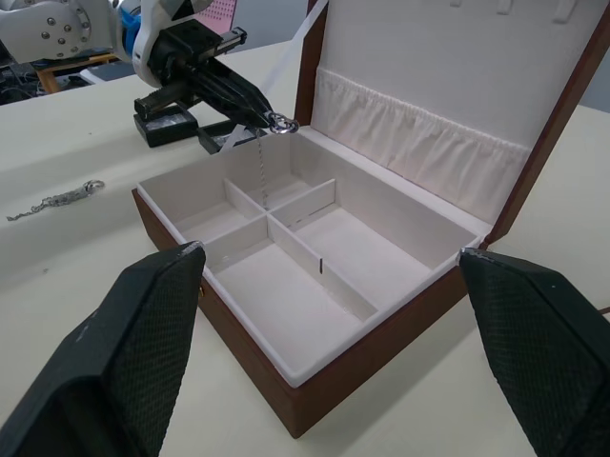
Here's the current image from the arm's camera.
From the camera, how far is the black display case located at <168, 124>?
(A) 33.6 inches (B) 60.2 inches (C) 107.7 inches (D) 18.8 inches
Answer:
(D)
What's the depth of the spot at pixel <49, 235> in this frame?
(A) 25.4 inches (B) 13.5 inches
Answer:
(B)
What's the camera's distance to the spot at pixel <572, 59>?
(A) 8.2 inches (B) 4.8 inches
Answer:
(A)
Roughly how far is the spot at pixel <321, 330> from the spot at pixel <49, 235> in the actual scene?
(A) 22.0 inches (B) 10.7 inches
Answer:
(B)
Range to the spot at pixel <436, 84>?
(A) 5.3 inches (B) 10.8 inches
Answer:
(B)
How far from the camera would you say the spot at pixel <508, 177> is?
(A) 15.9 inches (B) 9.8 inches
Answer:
(B)
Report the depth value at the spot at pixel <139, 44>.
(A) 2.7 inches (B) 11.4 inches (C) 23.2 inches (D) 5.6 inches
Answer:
(B)
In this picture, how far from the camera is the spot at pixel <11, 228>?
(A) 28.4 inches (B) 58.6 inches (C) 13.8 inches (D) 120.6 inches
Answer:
(C)
